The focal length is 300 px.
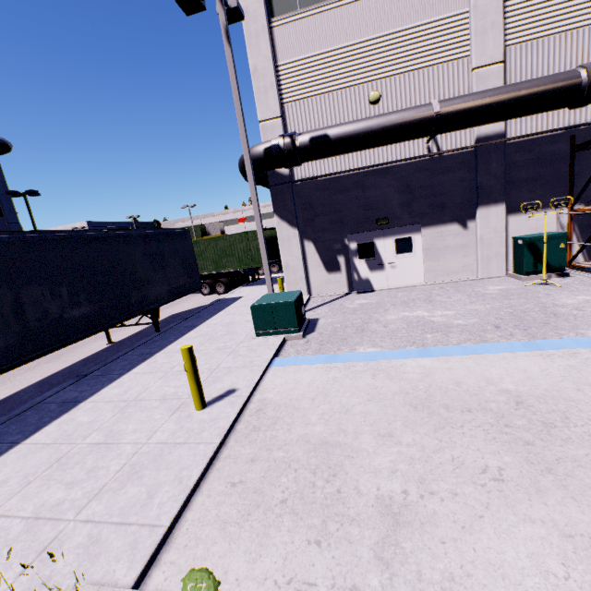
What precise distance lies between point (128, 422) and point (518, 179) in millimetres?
14360

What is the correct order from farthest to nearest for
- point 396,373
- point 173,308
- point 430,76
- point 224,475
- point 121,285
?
point 173,308, point 430,76, point 121,285, point 396,373, point 224,475

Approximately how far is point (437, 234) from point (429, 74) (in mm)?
5805

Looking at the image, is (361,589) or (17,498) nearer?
(361,589)

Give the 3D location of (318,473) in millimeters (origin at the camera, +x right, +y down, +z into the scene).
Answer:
(278, 2182, 3627)

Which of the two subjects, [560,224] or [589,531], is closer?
[589,531]

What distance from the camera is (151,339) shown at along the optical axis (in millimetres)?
10281

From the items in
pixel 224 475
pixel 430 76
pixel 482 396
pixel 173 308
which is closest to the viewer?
pixel 224 475

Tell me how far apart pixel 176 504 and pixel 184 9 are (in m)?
12.2

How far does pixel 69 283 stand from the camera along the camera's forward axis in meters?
7.62

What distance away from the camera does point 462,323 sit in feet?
25.3

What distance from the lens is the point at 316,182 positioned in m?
12.4

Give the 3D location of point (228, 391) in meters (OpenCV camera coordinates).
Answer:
(-1.32, 1.88, 5.80)

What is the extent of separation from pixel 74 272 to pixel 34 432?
405 centimetres

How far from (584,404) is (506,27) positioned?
12.7 m

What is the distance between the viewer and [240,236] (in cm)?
1759

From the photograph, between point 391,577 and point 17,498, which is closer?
point 391,577

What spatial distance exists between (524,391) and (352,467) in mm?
3029

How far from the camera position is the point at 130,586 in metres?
2.60

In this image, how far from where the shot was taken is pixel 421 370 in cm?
562

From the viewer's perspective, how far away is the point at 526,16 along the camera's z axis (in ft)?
32.8

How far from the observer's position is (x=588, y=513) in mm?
2699

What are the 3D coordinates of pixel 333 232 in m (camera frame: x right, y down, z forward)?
(1.66, -2.73, 12.77)
